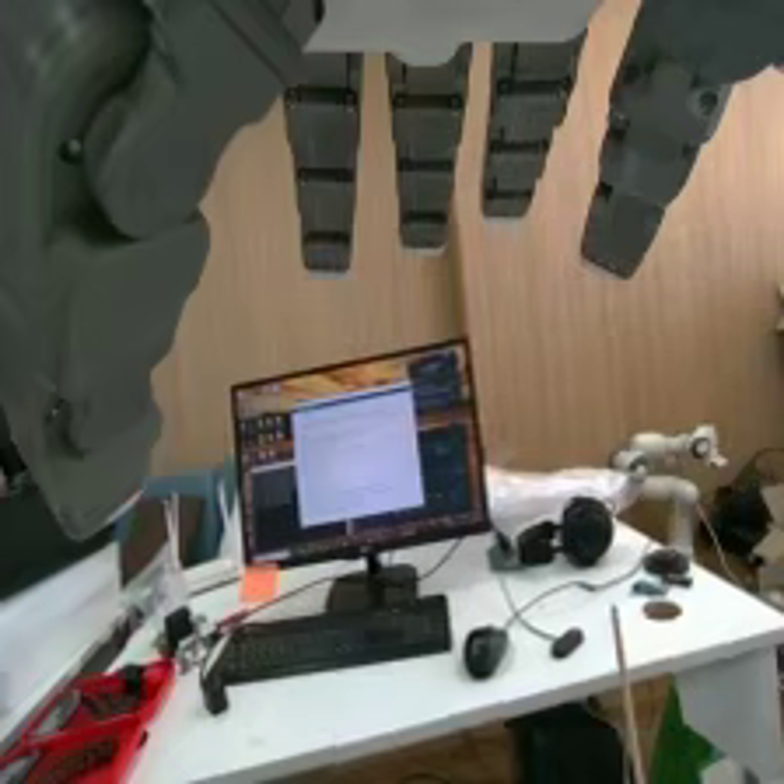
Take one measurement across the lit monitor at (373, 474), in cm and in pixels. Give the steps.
Real size ≈ 51.4 cm
Edges: (242, 488), (479, 463)
Apparent size = sqrt((479 - 242)^2 + (488 - 463)^2) = 238 px
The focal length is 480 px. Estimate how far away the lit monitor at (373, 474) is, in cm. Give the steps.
Distance from the camera = focal length * real size / apparent size = 480 * 51.4 / 238 = 103.7 cm
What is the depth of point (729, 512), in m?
2.701
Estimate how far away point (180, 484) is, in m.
2.404
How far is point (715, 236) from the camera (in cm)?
278.0
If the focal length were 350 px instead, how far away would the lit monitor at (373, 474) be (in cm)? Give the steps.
Distance from the camera = focal length * real size / apparent size = 350 * 51.4 / 238 = 75.6 cm
